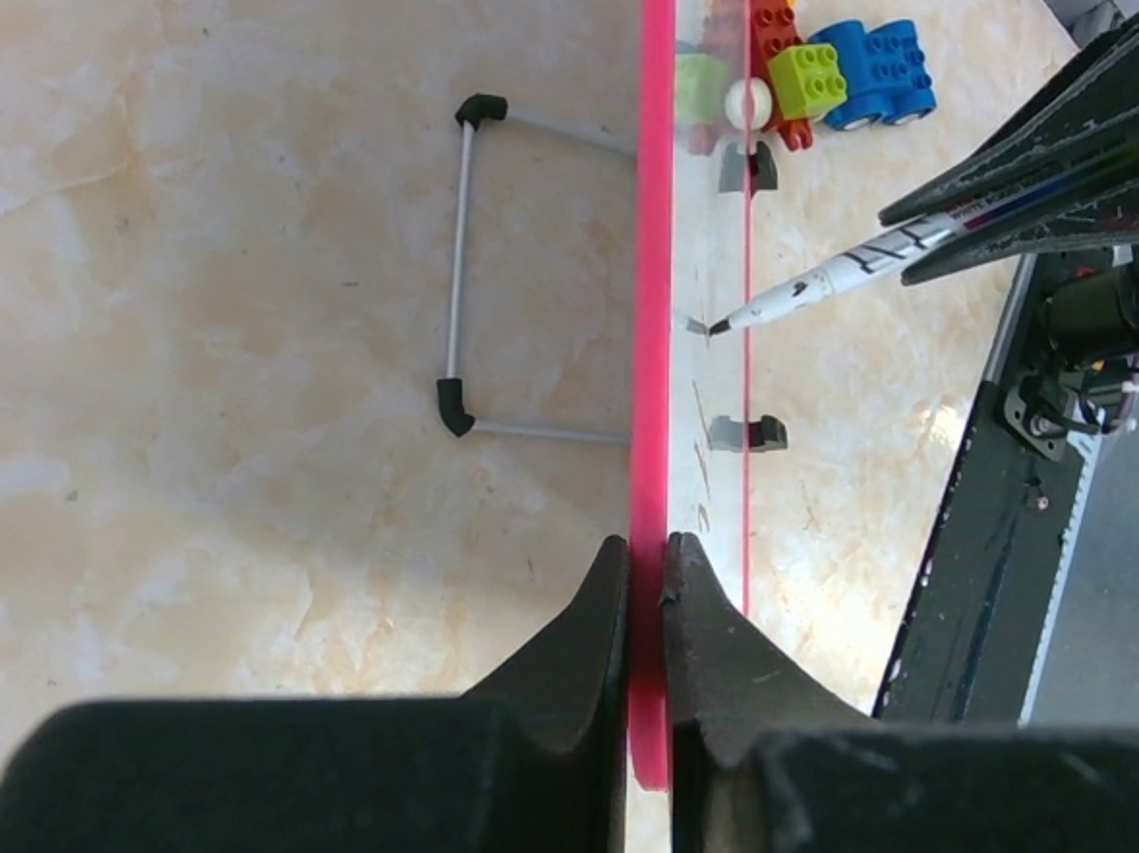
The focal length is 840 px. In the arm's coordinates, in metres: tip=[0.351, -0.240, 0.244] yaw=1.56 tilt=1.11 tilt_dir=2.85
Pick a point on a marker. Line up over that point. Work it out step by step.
Marker: at (907, 242)
Going straight down, the gripper lands at: (382, 572)
Error right in the image ~ 0.084 m
Error up in the image ~ 0.082 m
Image right, in the arm's axes = (cos(yaw), sin(yaw)) = (cos(1.56), sin(1.56)) = (0.011, 1.000)
Image up, in the arm's axes = (-sin(yaw), cos(yaw)) = (-1.000, 0.011)
Move = error right * image right + error up * image up = 0.084 * (0.011, 1.000) + 0.082 * (-1.000, 0.011) = (-0.081, 0.085) m
Goal = tip + move = (0.351, -0.240) + (-0.081, 0.085) = (0.270, -0.155) m
Length of the move = sqrt((-0.081)**2 + 0.085**2) = 0.117 m
Already lined up (within 0.02 m)? 0.117 >= 0.02, so no
